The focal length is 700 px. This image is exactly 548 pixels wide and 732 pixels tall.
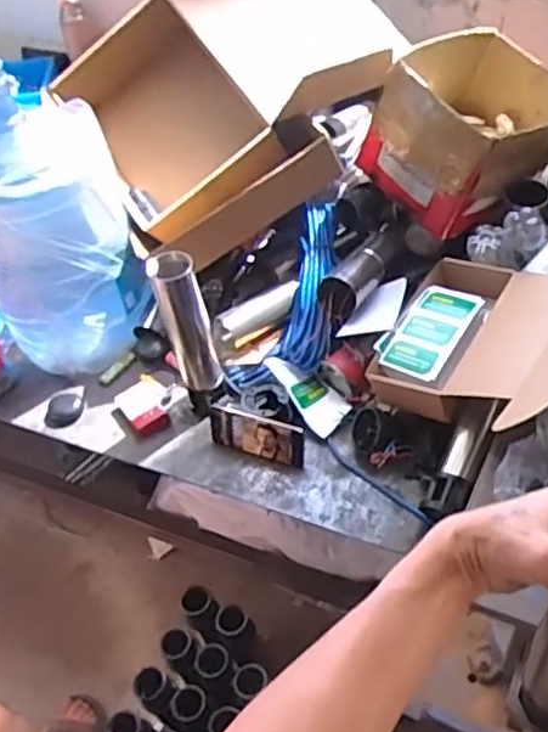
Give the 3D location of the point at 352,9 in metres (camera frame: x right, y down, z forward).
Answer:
(0.156, -0.684, 1.387)

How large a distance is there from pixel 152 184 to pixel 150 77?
0.22 m

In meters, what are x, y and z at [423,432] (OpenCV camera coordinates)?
(0.227, 0.101, 1.044)

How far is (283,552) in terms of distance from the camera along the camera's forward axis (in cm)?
144.0

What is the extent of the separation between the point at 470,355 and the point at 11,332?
85.6 centimetres

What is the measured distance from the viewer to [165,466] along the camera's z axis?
1175mm

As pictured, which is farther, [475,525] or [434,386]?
[434,386]

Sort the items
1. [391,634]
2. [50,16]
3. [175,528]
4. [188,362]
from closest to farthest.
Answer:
[391,634] < [188,362] < [175,528] < [50,16]

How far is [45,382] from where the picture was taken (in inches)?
50.30

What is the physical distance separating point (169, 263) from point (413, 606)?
726mm

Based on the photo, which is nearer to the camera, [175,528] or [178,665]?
[178,665]

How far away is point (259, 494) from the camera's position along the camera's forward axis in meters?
1.08

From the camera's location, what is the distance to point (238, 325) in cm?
123.1

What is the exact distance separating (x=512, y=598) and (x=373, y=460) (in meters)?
0.47

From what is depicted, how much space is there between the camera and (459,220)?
1.19m

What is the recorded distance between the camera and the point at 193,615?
123.5 cm

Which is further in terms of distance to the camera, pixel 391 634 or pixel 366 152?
pixel 366 152

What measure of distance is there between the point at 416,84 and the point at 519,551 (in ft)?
3.01

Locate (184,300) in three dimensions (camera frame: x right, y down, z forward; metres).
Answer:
(-0.131, -0.094, 1.066)

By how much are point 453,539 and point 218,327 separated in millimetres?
836

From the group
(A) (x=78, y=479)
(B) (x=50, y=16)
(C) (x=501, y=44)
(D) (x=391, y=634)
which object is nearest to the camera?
(D) (x=391, y=634)

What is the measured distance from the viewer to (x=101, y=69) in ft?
4.67

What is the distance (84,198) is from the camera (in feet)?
3.74
